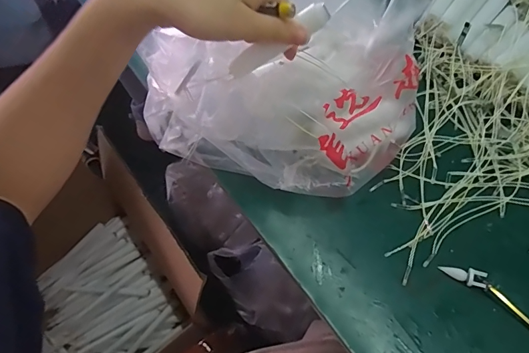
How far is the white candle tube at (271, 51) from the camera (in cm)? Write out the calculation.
Endpoints: (230, 74), (326, 9)
Real size ~ 9.2 cm
Size in the image = sqrt((326 - 230)**2 + (74 - 9)**2) = 116 px
Focal length ~ 390 px
Distance from the camera = focal length * real size / size in the image = 390 * 9.2 / 116 = 30.9 cm
